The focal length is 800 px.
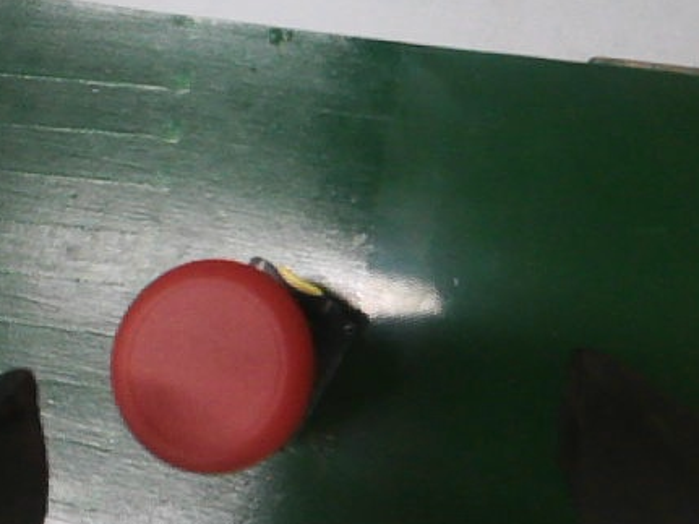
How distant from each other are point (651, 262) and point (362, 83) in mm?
89

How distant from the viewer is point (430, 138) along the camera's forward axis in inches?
8.61

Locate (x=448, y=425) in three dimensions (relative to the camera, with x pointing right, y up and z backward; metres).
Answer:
(0.025, -0.042, -0.210)

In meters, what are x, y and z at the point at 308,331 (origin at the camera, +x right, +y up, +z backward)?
(-0.007, -0.012, -0.139)

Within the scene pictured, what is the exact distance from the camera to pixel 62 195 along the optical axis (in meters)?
0.23

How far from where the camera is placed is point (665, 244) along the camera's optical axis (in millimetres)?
210

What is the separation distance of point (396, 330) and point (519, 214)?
45 mm

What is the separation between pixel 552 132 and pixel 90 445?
0.494 feet

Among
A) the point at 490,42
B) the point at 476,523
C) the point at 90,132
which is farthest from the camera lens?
the point at 490,42

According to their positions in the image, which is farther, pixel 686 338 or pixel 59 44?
pixel 59 44

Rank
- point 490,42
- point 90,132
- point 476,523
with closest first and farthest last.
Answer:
point 476,523, point 90,132, point 490,42

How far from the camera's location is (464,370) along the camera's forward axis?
211mm

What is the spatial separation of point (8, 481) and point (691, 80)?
18.9 cm

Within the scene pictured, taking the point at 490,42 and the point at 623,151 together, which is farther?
the point at 490,42

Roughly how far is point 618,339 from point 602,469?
0.11m

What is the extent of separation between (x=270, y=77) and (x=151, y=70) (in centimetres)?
3.6

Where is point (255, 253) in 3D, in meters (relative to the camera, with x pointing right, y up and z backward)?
(-0.026, 0.002, -0.220)

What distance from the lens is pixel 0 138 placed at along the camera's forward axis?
23.0cm

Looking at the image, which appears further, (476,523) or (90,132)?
(90,132)

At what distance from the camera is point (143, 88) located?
0.23m

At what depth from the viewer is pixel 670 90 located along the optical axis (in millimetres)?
214

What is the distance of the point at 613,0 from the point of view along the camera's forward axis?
0.29m

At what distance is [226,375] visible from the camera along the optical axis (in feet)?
0.44
